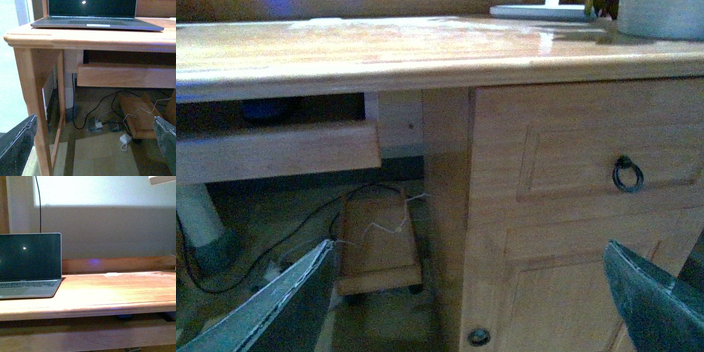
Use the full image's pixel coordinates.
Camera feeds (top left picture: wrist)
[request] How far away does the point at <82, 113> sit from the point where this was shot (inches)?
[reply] Roughly 46.6 inches
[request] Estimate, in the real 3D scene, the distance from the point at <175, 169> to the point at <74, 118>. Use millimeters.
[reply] Roughly 1069 millimeters
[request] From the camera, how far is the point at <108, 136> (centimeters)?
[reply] Roughly 100.9 centimeters
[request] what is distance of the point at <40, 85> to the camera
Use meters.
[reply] Roughly 0.369 meters
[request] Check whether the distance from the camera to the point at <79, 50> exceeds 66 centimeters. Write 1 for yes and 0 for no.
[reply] 0
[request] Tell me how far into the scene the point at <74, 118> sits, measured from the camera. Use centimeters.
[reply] Roughly 112.3 centimeters
